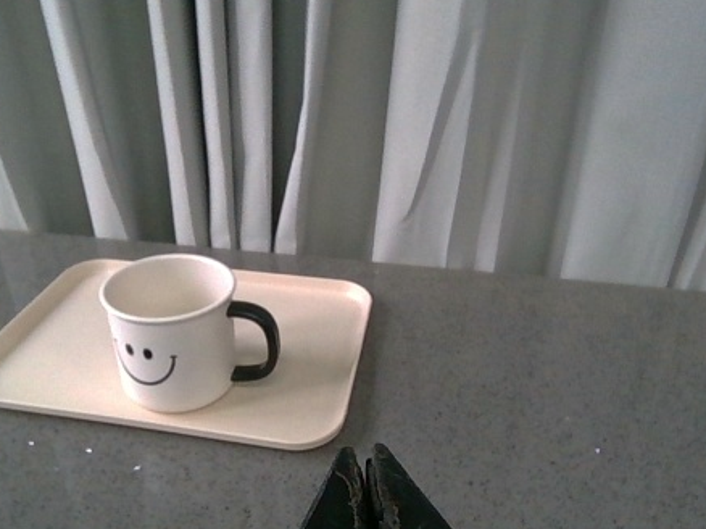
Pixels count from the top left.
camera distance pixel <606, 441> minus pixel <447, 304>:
-16.4 centimeters
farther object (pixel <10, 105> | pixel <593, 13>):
Pixel <10, 105>
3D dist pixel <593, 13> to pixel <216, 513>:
49.3 centimeters
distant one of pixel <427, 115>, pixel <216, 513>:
Pixel <427, 115>
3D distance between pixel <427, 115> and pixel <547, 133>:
11.7 centimeters
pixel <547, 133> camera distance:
61.7 centimeters
